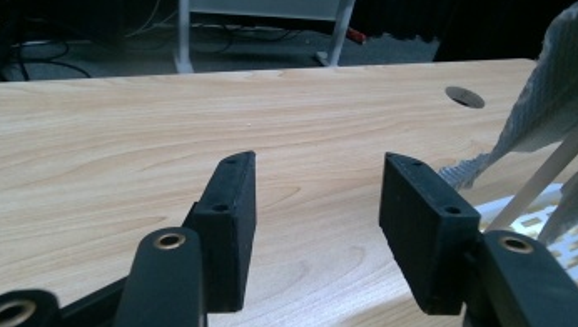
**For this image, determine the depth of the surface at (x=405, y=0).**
about 2.3 m

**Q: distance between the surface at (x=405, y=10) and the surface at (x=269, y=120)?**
about 2.3 m

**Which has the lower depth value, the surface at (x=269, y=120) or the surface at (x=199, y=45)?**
the surface at (x=269, y=120)

